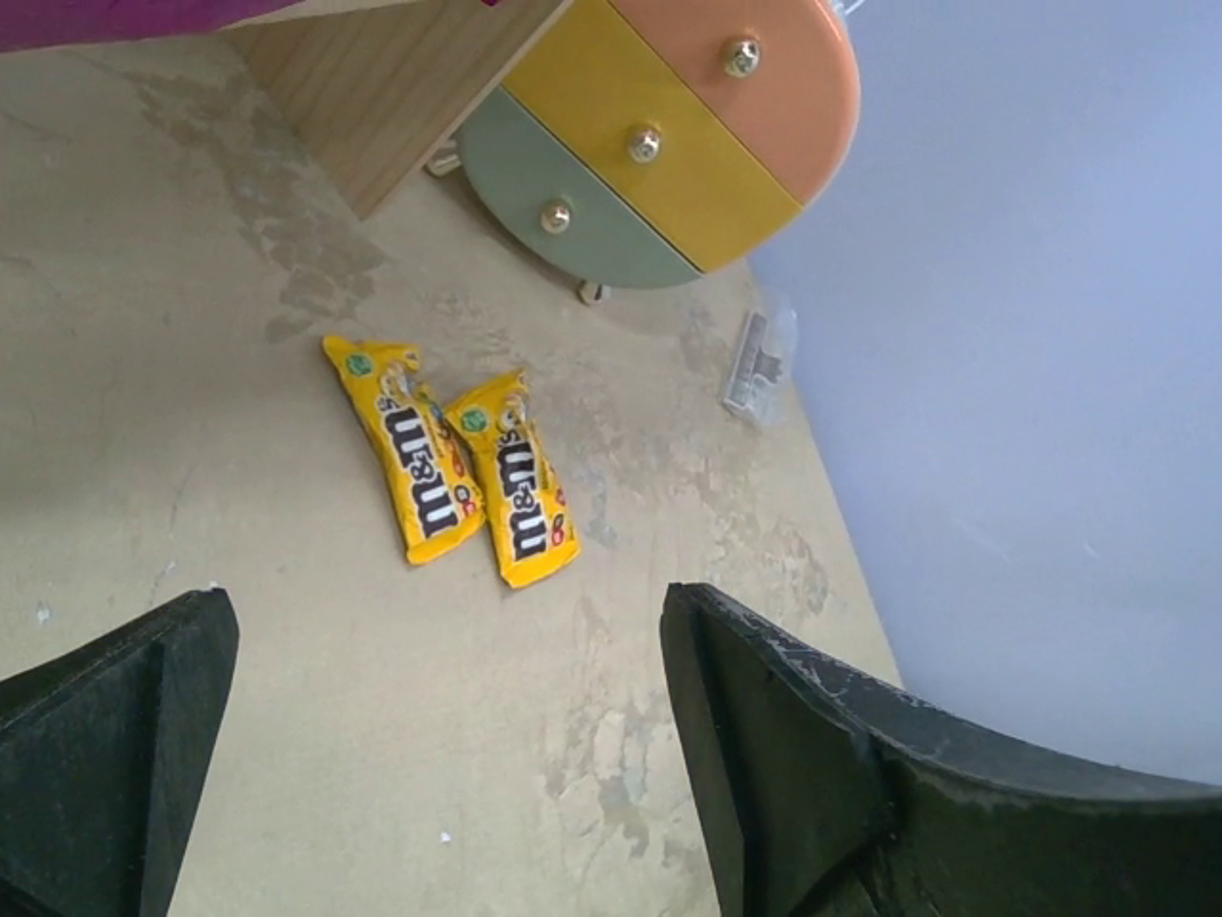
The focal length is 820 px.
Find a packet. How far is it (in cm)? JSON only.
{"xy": [377, 363], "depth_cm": 45.6}
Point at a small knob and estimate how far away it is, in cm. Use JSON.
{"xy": [741, 52], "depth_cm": 44.6}
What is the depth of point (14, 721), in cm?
8.4
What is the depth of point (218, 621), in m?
0.137
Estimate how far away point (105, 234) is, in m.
0.399
